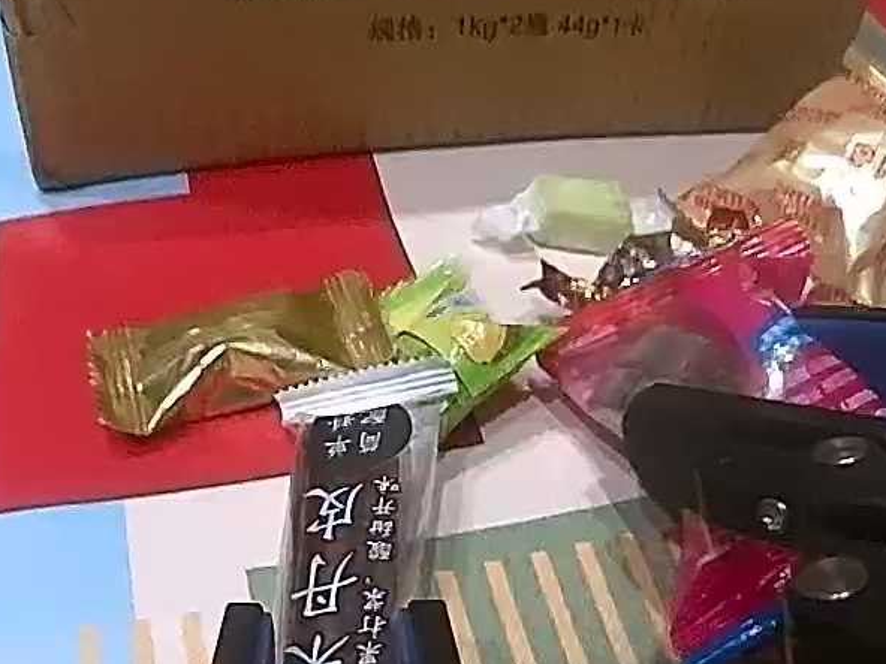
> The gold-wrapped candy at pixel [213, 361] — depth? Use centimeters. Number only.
17
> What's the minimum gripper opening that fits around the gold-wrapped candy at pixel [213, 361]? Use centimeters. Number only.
2
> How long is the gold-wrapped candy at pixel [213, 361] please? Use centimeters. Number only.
6
